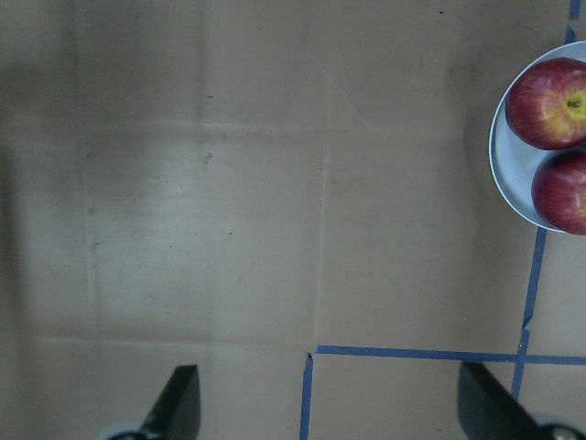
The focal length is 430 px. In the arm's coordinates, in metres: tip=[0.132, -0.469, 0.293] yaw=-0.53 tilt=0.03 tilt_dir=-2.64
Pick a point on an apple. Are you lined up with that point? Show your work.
Apple: pixel (546, 100)
Where the gripper would land: (312, 240)
Offset right in the image ~ 0.196 m
Offset up in the image ~ 0.129 m
Image right, in the arm's axes = (cos(yaw), sin(yaw)) = (cos(-0.53), sin(-0.53)) = (0.863, -0.506)
Image up, in the arm's axes = (-sin(yaw), cos(yaw)) = (0.506, 0.863)
Move = offset right * image right + offset up * image up = 0.196 * (0.863, -0.506) + 0.129 * (0.506, 0.863) = (0.234, 0.012) m
Goal = tip + move = (0.132, -0.469) + (0.234, 0.012) = (0.366, -0.457) m
Length of the move = sqrt(0.234**2 + 0.012**2) = 0.234 m
Lined up (within 0.02 m)? 0.234 >= 0.02, so no
